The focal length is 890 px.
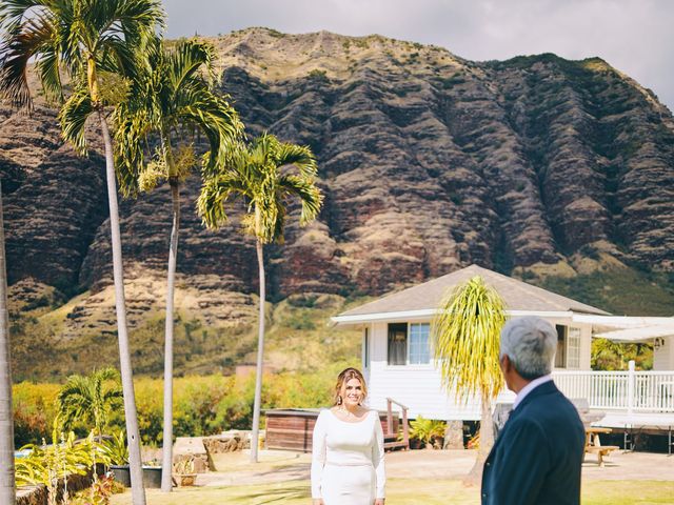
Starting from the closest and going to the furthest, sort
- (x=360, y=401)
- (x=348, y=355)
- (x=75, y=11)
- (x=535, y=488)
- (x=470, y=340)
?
(x=535, y=488) < (x=360, y=401) < (x=75, y=11) < (x=470, y=340) < (x=348, y=355)

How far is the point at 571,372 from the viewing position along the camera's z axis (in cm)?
2466

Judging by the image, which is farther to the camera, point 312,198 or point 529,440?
point 312,198

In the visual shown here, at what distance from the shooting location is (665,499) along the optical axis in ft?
44.6

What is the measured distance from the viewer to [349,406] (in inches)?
251

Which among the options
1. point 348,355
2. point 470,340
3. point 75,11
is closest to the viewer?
point 75,11

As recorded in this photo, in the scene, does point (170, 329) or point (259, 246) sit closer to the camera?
point (170, 329)

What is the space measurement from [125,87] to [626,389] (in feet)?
58.7

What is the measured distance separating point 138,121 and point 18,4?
2.90m

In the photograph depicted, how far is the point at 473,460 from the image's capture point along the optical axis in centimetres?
2181

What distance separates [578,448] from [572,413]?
0.14m

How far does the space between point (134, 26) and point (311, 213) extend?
11212 mm

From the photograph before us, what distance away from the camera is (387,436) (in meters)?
25.0

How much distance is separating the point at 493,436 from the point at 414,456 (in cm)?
734

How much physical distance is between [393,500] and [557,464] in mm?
10916

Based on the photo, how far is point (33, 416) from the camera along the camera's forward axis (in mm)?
25766

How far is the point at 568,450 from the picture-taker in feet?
11.3

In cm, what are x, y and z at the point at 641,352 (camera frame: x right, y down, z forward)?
(1689, 557, 4916)

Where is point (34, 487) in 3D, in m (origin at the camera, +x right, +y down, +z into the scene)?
(-3.99, 3.10, 11.69)

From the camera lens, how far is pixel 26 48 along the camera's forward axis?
42.7 ft

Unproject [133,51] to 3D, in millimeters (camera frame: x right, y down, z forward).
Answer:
(-3233, -3199, 14078)

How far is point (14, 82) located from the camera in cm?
1295

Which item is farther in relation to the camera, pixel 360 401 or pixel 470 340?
pixel 470 340
